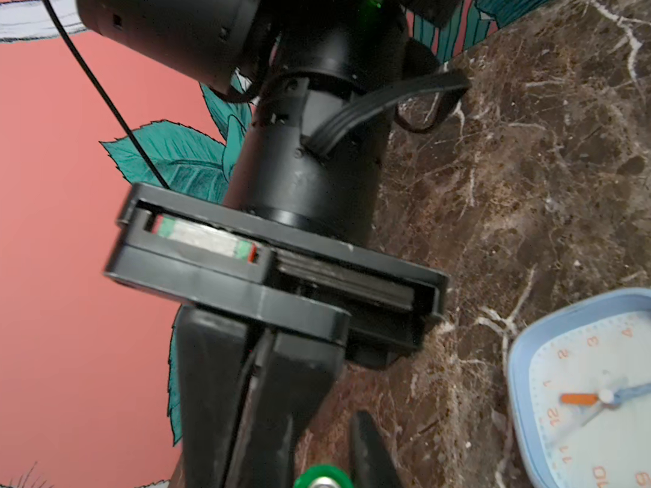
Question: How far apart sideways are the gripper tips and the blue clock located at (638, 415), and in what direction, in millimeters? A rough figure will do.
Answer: Right by 140 mm

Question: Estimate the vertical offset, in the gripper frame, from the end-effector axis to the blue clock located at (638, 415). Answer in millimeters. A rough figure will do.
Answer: Down by 69 mm

